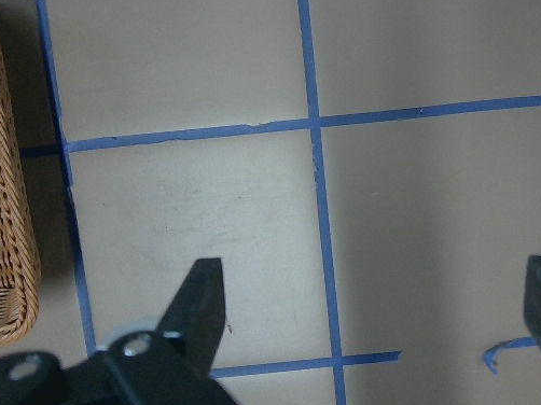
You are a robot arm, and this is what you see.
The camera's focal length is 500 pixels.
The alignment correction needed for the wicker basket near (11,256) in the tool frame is 32 cm left and 12 cm down.
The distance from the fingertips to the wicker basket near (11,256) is 44 cm.
